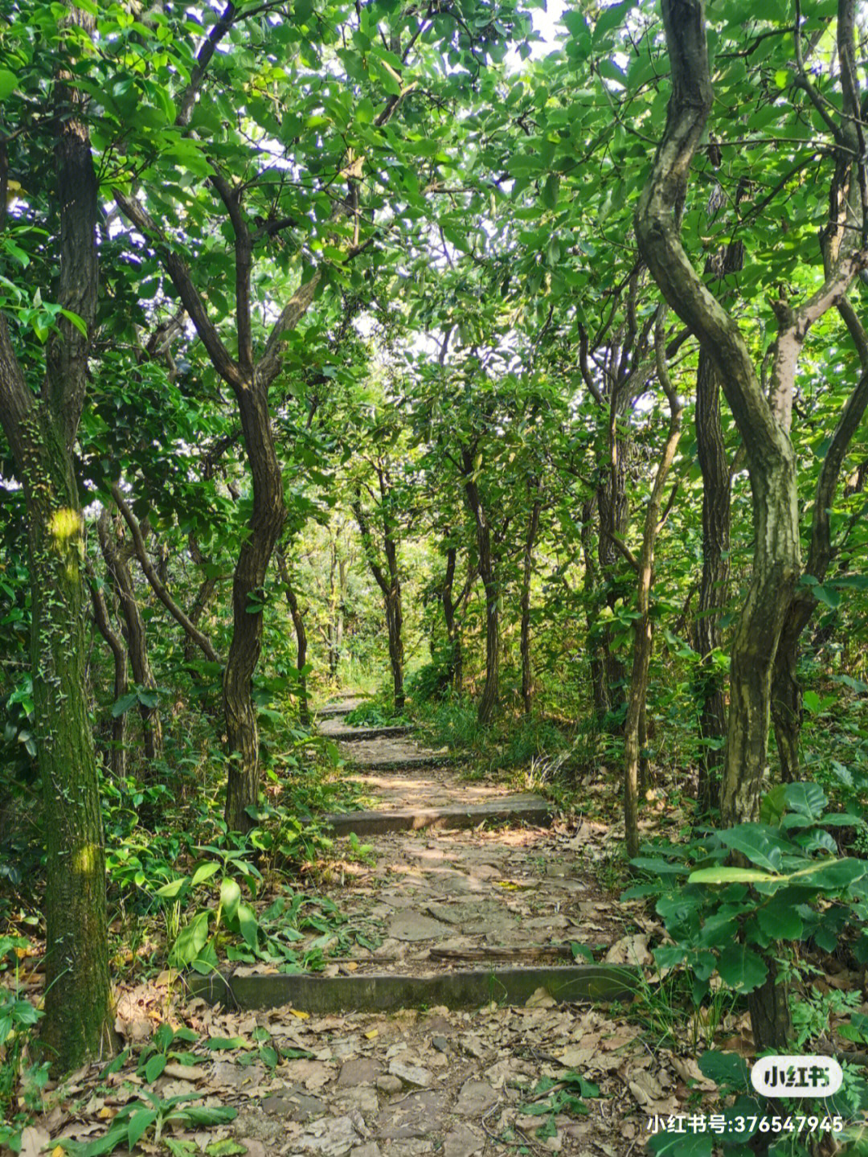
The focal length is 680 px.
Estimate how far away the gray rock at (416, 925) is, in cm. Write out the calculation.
Edge pixels: (394, 916), (450, 933)
Physical span: about 32.0 cm
Span in the image = sqrt((450 - 394)^2 + (933 - 916)^2) = 59 px
Distance = focal length * physical span / span in the image = 680 * 32.0 / 59 = 368.8 cm
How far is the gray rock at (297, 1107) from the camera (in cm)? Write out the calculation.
Edge pixels: (261, 1103), (325, 1107)
Physical span: about 23.8 cm
Span in the image = sqrt((325 - 261)^2 + (1107 - 1103)^2) = 64 px
Distance = focal length * physical span / span in the image = 680 * 23.8 / 64 = 252.9 cm
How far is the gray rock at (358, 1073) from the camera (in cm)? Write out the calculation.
Edge pixels: (338, 1076), (384, 1068)
Physical span: about 18.3 cm
Span in the image = sqrt((384 - 338)^2 + (1076 - 1068)^2) = 47 px
Distance = focal length * physical span / span in the image = 680 * 18.3 / 47 = 264.8 cm
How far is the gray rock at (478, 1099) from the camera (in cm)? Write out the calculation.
Edge pixels: (457, 1099), (497, 1099)
Physical span: about 14.7 cm
Span in the image = 497 - 457 = 40 px
Distance = focal length * physical span / span in the image = 680 * 14.7 / 40 = 249.9 cm
